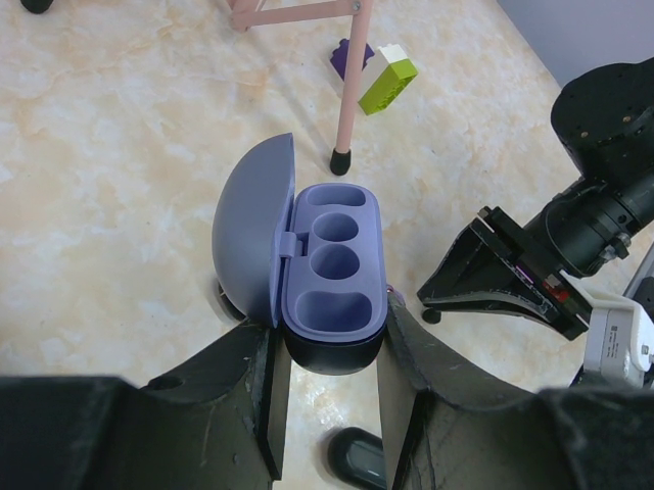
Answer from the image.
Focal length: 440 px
how far away is the spot at x=518, y=160 from the camera in this shot
(in inches)
=> 23.5 in.
How far into the scene is the spot at x=554, y=290, counting from the camera, in inches?
=> 11.8 in.
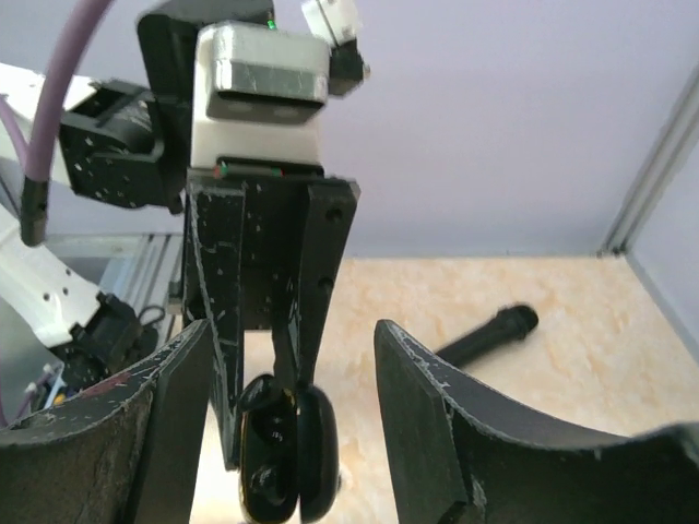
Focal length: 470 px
how far away is the spot at x=315, y=180 from the camera in this shot
(in inches)
=> 8.0 in.
How far into the scene is the spot at x=619, y=62, counting from the camera, in inches?
=> 25.5 in.
